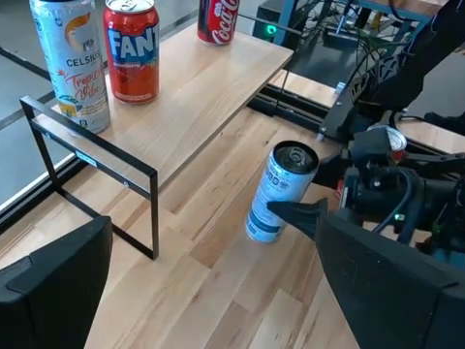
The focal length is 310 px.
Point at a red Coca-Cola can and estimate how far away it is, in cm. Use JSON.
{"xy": [219, 34], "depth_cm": 52.6}
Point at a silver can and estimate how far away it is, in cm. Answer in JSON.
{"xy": [66, 24], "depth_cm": 27.9}
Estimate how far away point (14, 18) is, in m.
2.811
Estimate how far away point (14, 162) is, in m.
1.733
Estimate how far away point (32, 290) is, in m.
0.062
